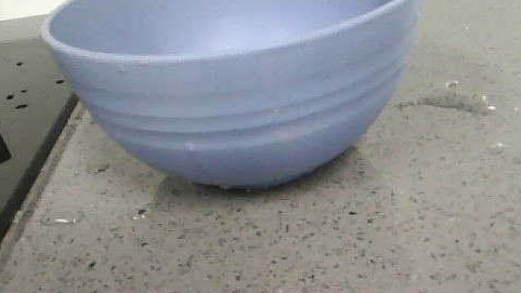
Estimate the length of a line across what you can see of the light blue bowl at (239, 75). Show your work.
Actual size ~ 11.8 cm
Edge pixels: (69, 83), (396, 83)
Size in the image = 396 - 69 = 327 px
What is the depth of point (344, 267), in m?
0.186
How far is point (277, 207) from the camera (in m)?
0.219
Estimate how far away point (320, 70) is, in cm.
16.3
